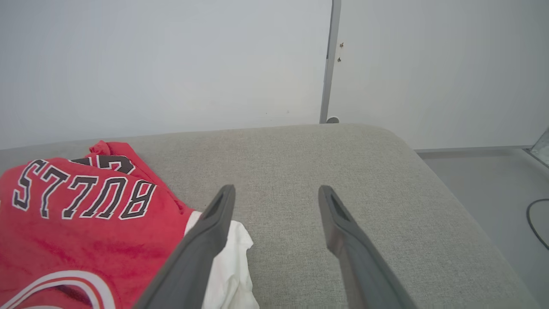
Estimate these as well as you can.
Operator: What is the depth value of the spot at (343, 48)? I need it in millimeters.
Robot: 575 mm
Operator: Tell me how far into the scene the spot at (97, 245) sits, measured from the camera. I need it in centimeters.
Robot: 22.5 cm
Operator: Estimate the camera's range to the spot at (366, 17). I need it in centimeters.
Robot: 52.9 cm
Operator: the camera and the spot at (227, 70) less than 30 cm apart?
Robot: no
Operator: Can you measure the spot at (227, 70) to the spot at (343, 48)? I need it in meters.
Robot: 0.323 m
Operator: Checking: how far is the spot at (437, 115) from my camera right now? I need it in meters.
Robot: 0.722 m
